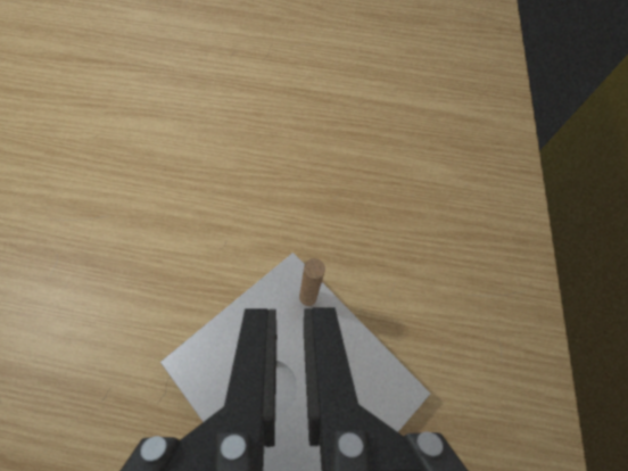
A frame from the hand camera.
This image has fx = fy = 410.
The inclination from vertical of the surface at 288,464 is 90 deg.
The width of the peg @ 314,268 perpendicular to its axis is 1.1 cm.
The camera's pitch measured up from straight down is 26 deg.
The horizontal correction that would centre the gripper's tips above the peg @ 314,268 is 5.2 cm.
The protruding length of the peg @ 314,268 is 5.0 cm.
